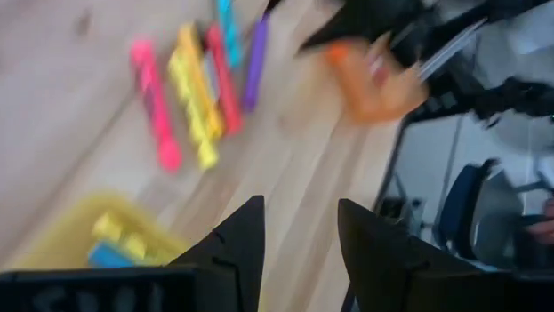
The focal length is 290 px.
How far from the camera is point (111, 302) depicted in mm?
36

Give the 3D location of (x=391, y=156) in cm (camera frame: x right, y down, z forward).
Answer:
(20.7, 0.0, 51.7)

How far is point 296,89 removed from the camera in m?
0.406

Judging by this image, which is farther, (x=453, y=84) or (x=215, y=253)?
(x=453, y=84)

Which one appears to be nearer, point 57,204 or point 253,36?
point 57,204

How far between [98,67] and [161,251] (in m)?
0.183

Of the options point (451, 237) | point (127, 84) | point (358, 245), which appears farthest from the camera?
point (451, 237)

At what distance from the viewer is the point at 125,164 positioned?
271 mm

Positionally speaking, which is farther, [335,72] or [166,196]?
[335,72]

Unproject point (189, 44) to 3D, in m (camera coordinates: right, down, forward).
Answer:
(-0.093, -0.118, 0.308)

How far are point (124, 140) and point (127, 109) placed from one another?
0.031m

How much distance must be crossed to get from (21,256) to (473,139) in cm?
313.2

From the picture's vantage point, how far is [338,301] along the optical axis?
0.402m

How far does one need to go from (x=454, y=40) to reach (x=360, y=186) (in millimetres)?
391

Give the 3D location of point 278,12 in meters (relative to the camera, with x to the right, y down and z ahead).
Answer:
(0.003, -0.202, 0.406)

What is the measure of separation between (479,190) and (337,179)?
1.190 m

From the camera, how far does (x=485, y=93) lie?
2.329 ft

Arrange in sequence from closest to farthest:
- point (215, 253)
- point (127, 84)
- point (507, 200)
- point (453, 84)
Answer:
point (215, 253)
point (127, 84)
point (453, 84)
point (507, 200)

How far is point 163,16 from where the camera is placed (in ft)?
1.017

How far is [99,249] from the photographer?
9.35 inches

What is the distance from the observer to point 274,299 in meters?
0.344

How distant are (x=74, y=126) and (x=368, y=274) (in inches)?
10.75

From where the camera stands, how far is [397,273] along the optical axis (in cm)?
6.4
